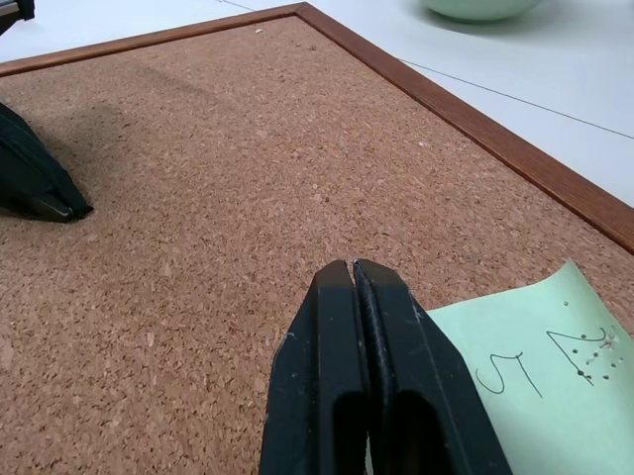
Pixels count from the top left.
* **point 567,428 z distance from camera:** 3.4 inches
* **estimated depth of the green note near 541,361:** 3.9 inches
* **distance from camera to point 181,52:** 9.9 inches
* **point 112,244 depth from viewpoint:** 5.4 inches
